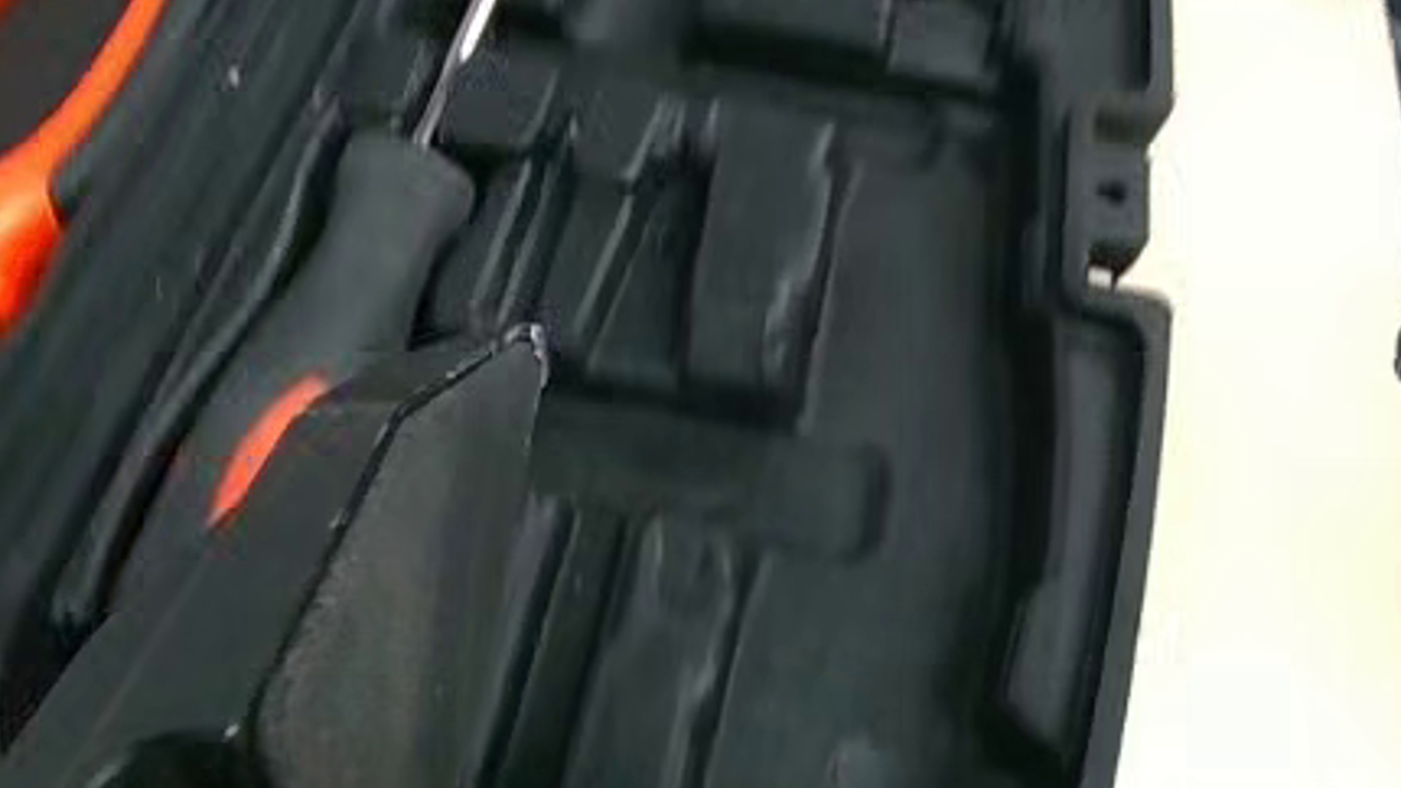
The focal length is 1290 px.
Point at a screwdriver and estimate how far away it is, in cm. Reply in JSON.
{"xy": [340, 314], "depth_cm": 18.0}
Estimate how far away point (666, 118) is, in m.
0.207
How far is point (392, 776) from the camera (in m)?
0.072
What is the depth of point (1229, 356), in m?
0.221
